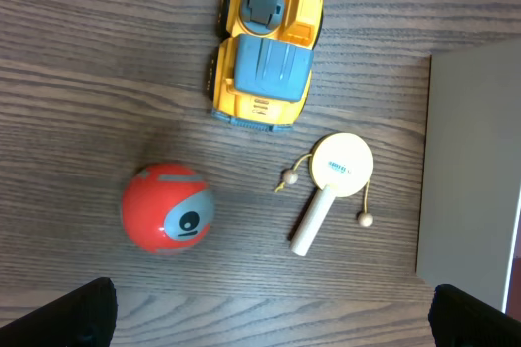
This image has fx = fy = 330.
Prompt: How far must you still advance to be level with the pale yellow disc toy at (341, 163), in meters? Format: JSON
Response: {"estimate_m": 0.16}

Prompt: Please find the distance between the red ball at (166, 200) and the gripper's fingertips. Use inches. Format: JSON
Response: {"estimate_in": 4}

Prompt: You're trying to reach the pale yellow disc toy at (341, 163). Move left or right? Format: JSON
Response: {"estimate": "right"}

